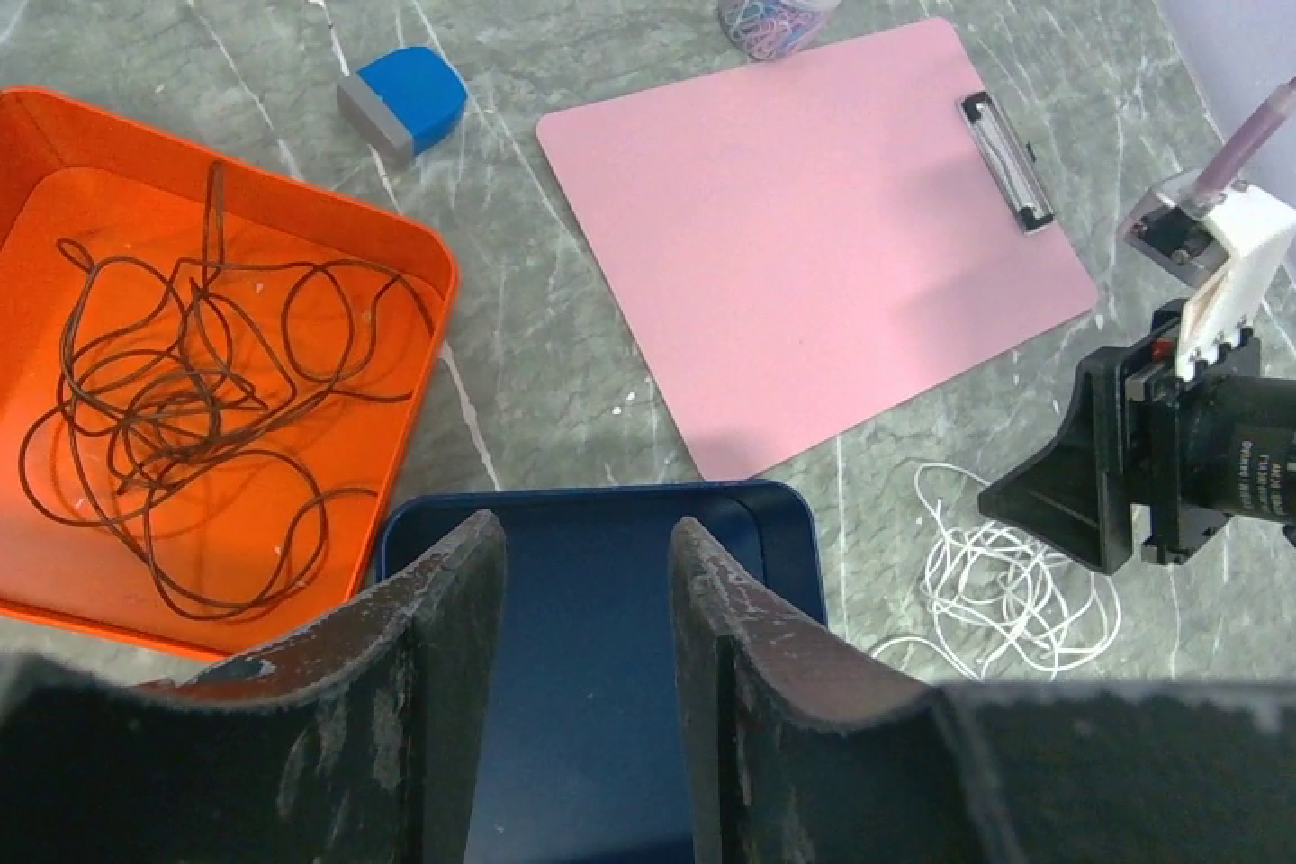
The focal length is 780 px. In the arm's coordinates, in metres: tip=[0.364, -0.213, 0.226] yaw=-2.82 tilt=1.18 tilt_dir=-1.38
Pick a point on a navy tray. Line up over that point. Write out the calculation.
Navy tray: at (584, 773)
Where the gripper would land: (462, 597)
Gap right in the image ≈ 0.059 m
Gap up in the image ≈ -0.074 m
Image right, in the arm's axes = (cos(yaw), sin(yaw)) = (cos(-2.82), sin(-2.82)) = (-0.949, -0.316)
Image up, in the arm's axes = (-sin(yaw), cos(yaw)) = (0.316, -0.949)
Move = gap right · image right + gap up · image up = 0.059 · (-0.949, -0.316) + (-0.074) · (0.316, -0.949) = (-0.079, 0.052) m
New position = tip + move = (0.364, -0.213) + (-0.079, 0.052) = (0.285, -0.161) m
Length of the move = √((-0.079)² + 0.052²) = 0.095 m
Lined up already (within 0.02 m)? 0.095 ≥ 0.02, so no
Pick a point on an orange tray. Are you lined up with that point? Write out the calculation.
Orange tray: at (54, 171)
Where the gripper would land: (462, 597)
Gap right in the image ≈ -0.188 m
Gap up in the image ≈ 0.174 m
Image right, in the arm's axes = (cos(yaw), sin(yaw)) = (cos(-2.82), sin(-2.82)) = (-0.949, -0.316)
Image up, in the arm's axes = (-sin(yaw), cos(yaw)) = (0.316, -0.949)
Move = gap right · image right + gap up · image up = -0.188 · (-0.949, -0.316) + 0.174 · (0.316, -0.949) = (0.233, -0.106) m
New position = tip + move = (0.364, -0.213) + (0.233, -0.106) = (0.597, -0.319) m
Length of the move = √(0.233² + (-0.106)²) = 0.256 m
Lined up (within 0.02 m)? 0.256 ≥ 0.02, so no
